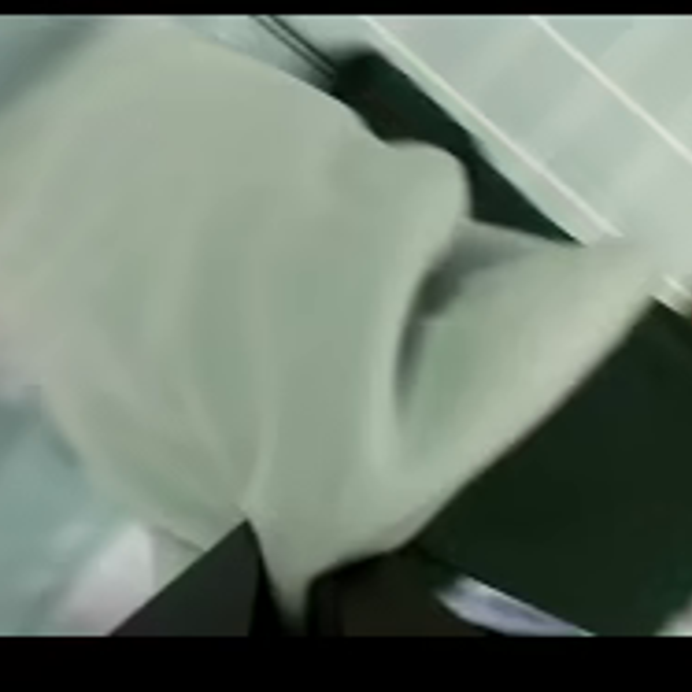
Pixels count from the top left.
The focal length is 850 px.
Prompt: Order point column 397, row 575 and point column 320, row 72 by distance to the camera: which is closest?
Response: point column 397, row 575

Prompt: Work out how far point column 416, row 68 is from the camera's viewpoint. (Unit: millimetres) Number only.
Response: 457

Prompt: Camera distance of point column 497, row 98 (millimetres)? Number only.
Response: 465

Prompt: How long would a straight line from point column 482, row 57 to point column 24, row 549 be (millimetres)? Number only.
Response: 367

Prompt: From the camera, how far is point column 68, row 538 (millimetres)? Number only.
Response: 466

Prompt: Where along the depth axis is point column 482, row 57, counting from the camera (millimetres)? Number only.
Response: 461

